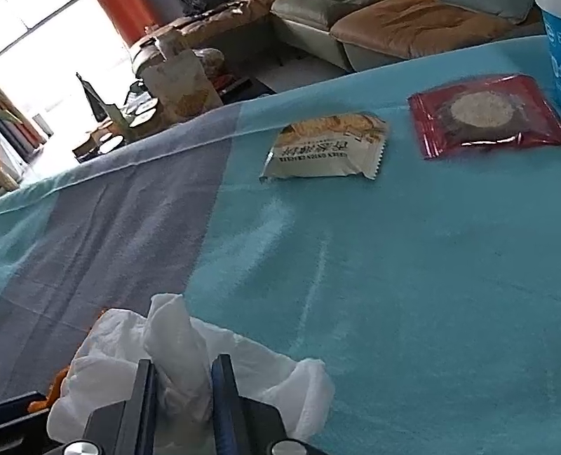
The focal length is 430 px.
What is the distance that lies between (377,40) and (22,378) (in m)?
1.282

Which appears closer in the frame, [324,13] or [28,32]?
[324,13]

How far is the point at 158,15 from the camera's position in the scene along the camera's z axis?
305.6cm

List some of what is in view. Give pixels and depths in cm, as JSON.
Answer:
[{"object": "tissue", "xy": [268, 378], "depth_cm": 11.5}]

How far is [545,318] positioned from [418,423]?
0.184ft

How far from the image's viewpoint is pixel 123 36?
305.0cm

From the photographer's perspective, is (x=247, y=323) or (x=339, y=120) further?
(x=339, y=120)

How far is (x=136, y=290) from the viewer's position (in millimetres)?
208

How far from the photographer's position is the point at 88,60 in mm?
3319

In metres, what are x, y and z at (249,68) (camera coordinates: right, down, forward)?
(-0.132, -0.826, 2.145)

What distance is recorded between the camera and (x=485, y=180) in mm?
178

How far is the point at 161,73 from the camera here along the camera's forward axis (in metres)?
1.004

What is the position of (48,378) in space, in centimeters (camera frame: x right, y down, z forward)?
(-11.3, 7.5, 18.2)

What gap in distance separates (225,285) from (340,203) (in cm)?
6.5

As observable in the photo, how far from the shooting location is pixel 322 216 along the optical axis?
0.652 ft

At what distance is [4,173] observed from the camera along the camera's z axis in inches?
108.10

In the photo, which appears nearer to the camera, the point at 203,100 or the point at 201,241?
the point at 201,241

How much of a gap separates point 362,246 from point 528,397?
3.59 inches
